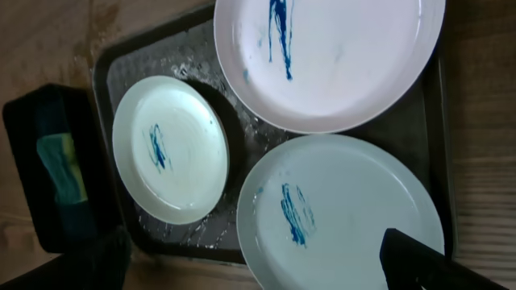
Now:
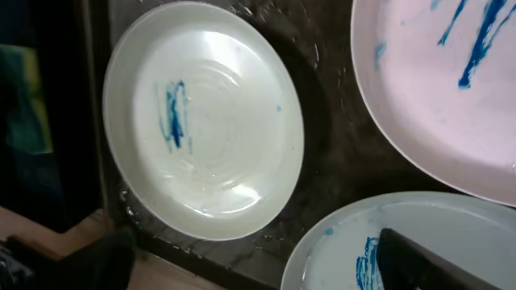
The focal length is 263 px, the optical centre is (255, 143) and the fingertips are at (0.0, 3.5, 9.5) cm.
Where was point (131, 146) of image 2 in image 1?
[135, 176]
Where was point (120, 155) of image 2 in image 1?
[129, 186]
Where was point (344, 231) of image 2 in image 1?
[269, 186]
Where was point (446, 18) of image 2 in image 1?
[267, 49]
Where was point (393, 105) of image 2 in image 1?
[264, 100]
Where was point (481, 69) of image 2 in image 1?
[293, 68]
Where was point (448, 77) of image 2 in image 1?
[281, 77]
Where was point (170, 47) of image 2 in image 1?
[146, 106]
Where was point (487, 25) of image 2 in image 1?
[284, 48]
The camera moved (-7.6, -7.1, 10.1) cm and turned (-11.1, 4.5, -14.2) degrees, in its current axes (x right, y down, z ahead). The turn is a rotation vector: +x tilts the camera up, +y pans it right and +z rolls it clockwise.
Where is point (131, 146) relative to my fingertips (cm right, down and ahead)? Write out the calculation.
Match in image 1: (135, 176)
Lens distortion: small
With the camera's turn undone = (135, 176) rotated by (11.1, -4.5, 14.2) degrees = (110, 91)
Disparity in y = 91 - 146 = -55 px
Pixels from centre = 91 - 143 = -52 px
Depth = (focal length · move down - pixels from centre · move ahead) / disparity = (263 · (-7.1) - (-52) · 10.1) / (-55) = (-1867.3 - (-525.2)) / (-55) = -1342.1 / (-55) = 24.4 cm
Right of the camera ≈ -11.7 cm
Down from the camera ≈ 0.2 cm
Offset = (right, down, depth) - fingertips = (-11.7, 0.2, 24.4) - (0.0, 3.5, 9.5) = (-11.7, -3.3, 14.9) cm
Between the fingers? no
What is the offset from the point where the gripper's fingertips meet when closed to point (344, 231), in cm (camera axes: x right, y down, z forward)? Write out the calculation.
Match in image 1: (269, 186)
Lens distortion: small
With the camera's turn undone = (269, 186) rotated by (11.1, -4.5, 14.2) degrees = (244, 135)
Disparity in x = 244 - 344 = -100 px
Pixels from centre = 244 - 255 = -11 px
Depth = (focal length · move right - pixels from centre · move ahead) / disparity = (263 · (-7.6) - (-11) · 10.1) / (-100) = (-1998.8 - (-111.1)) / (-100) = -1887.7 / (-100) = 18.9 cm
Right of the camera = (x - centre x) · depth / focal length = (344 - 255) · 18.9 / 263 = 6.4 cm
Down from the camera = (y - centre y) · depth / focal length = (231 - 143) · 18.9 / 263 = 6.3 cm
Offset = (right, down, depth) - fingertips = (6.4, 6.3, 18.9) - (0.0, 3.5, 9.5) = (6.4, 2.8, 9.4) cm
Between the fingers? no
